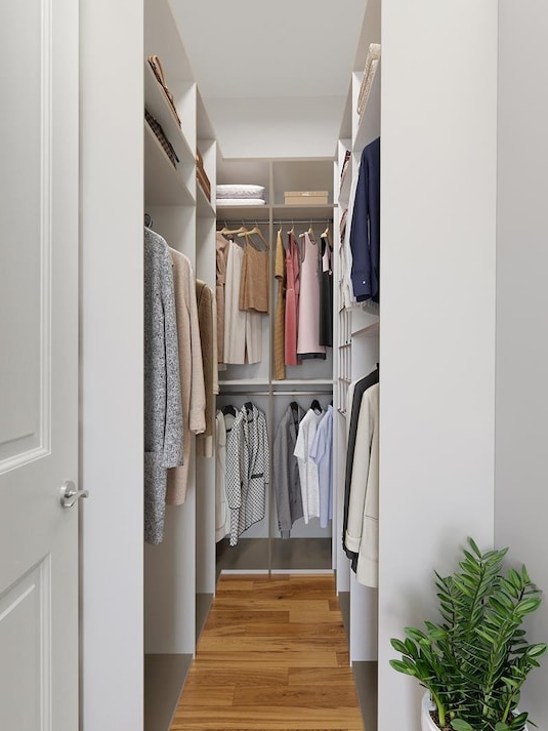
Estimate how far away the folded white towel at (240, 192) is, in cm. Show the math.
Edges: (215, 191), (264, 191)
Actual span ≈ 28.1 cm
Apparent span = 264 − 215 = 49 px
Focal length ≈ 550 px
Distance from the camera = focal length × actual span / apparent span = 550 × 28.1 / 49 = 315.4 cm
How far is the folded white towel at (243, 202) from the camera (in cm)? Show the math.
Edges: (215, 202), (265, 201)
Actual span ≈ 28.9 cm
Apparent span = √((265 − 215)² + (202 − 201)²) = 50 px
Distance from the camera = focal length × actual span / apparent span = 550 × 28.9 / 50 = 317.9 cm
